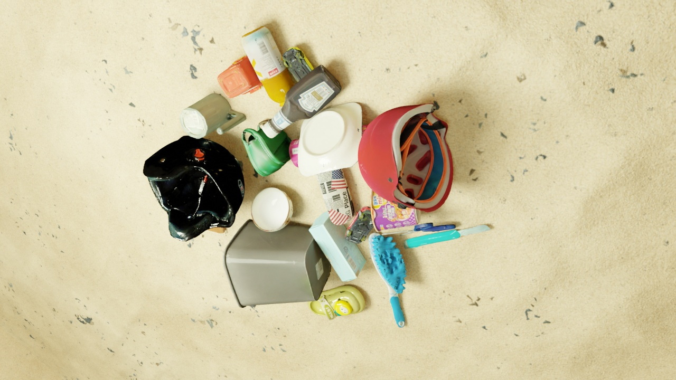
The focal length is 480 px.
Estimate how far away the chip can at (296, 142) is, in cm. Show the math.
Edges: (292, 163), (365, 125)
Real size across the view ≈ 18.7 cm
Size in pixels = √((365 - 292)² + (163 - 125)²) = 82 px
Distance from the camera = focal length × real size / size in pixels = 480 × 18.7 / 82 = 109.5 cm
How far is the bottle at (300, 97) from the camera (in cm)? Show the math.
Edges: (265, 134), (333, 75)
Real size across the view ≈ 19.7 cm
Size in pixels = √((333 - 265)² + (134 - 75)²) = 90 px
Distance from the camera = focal length × real size / size in pixels = 480 × 19.7 / 90 = 105.1 cm
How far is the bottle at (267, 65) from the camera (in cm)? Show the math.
Edges: (249, 31), (284, 103)
Real size across the view ≈ 17.6 cm
Size in pixels = √((284 - 249)² + (103 - 31)²) = 80 px
Distance from the camera = focal length × real size / size in pixels = 480 × 17.6 / 80 = 105.6 cm
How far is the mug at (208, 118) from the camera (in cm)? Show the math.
Edges: (185, 132), (230, 105)
Real size across the view ≈ 12.8 cm
Size in pixels = √((230 - 185)² + (132 - 105)²) = 52 px
Distance from the camera = focal length × real size / size in pixels = 480 × 12.8 / 52 = 118.2 cm
